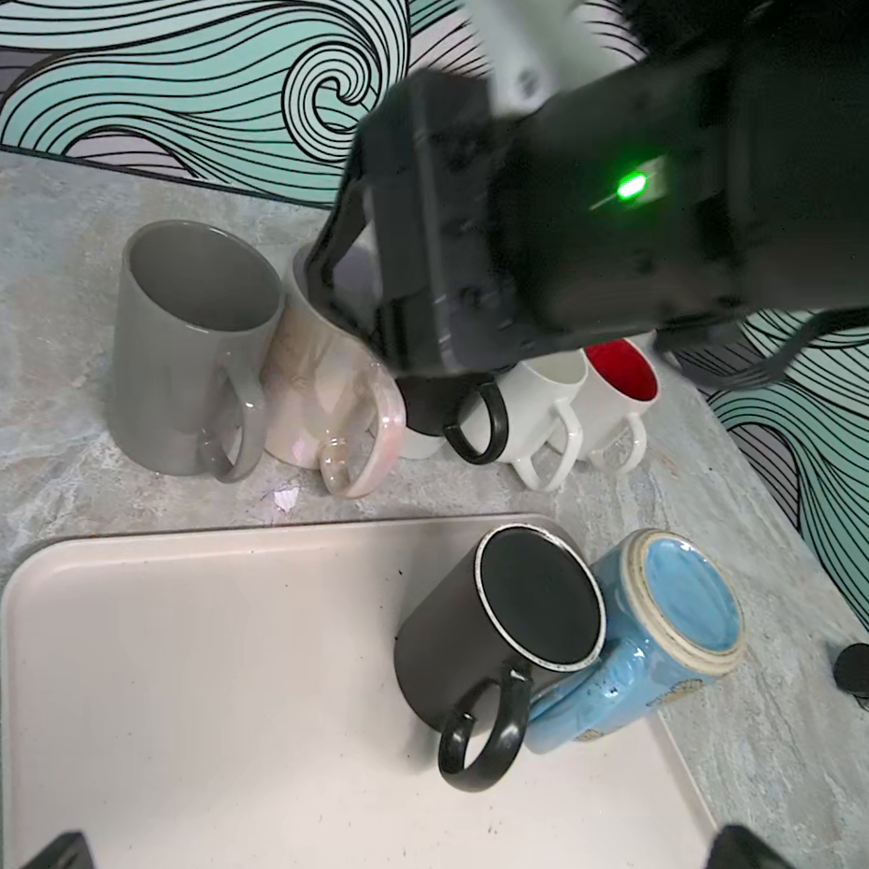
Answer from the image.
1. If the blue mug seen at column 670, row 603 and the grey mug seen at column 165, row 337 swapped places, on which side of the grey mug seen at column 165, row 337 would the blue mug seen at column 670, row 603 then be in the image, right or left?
Left.
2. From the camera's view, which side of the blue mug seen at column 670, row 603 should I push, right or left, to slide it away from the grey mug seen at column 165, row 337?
Left.
